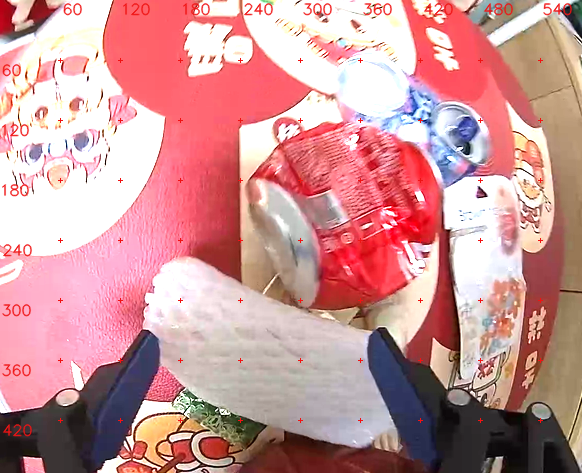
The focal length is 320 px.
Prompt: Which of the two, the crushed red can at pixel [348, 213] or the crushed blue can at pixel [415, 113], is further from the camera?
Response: crushed blue can

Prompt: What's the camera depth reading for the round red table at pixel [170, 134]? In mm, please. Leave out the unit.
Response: 167

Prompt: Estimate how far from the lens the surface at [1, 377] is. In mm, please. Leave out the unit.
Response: 124

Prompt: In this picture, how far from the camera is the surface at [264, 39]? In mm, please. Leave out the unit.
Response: 187

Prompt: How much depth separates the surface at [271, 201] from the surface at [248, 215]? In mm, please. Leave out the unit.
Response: 43

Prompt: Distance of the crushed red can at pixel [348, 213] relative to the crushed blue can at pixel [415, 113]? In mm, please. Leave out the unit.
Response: 112

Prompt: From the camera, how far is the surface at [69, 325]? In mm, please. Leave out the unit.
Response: 144

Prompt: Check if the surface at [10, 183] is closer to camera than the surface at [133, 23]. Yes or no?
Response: yes

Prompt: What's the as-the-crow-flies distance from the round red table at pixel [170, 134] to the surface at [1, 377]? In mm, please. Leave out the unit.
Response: 188

